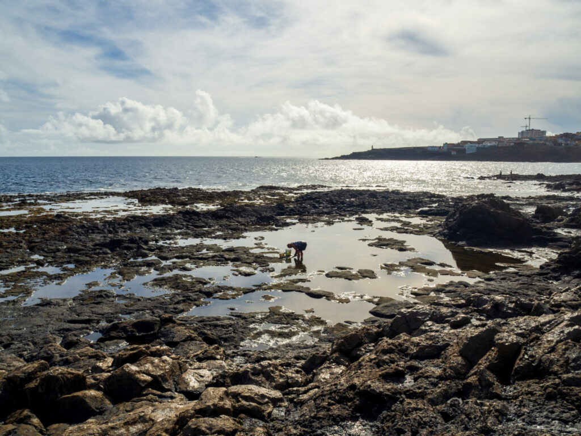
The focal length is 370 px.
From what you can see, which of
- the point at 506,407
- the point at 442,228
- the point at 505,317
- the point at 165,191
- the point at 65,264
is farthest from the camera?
the point at 165,191

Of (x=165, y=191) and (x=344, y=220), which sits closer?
(x=344, y=220)

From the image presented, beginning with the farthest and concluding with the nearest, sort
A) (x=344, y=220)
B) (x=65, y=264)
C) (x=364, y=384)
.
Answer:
(x=344, y=220)
(x=65, y=264)
(x=364, y=384)

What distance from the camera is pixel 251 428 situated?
6.30 m

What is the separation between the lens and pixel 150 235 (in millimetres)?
27312

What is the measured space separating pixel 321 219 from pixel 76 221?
854 inches

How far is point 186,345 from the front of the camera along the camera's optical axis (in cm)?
1120

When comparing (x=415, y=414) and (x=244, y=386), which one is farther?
(x=244, y=386)

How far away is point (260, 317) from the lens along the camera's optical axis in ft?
44.8

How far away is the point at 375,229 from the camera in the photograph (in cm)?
3156

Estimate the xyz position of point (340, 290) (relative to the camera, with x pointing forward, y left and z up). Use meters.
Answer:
(16.48, -2.21, -3.18)

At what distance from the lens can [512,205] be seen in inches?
1743

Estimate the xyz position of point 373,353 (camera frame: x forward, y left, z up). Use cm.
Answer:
(839, -185, -303)

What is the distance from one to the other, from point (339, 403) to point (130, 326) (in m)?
8.21

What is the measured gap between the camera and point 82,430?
645 centimetres

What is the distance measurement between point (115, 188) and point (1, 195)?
58.5 ft

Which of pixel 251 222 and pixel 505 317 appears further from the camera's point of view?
pixel 251 222

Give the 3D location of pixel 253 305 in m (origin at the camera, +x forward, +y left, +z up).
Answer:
(14.93, 1.46, -3.50)

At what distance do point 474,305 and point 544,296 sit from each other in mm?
4790

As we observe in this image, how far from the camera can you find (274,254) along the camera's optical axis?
23.1 metres

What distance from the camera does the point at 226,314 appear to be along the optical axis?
45.9ft

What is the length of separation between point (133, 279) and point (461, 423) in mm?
16020

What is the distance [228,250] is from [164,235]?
6.68 meters
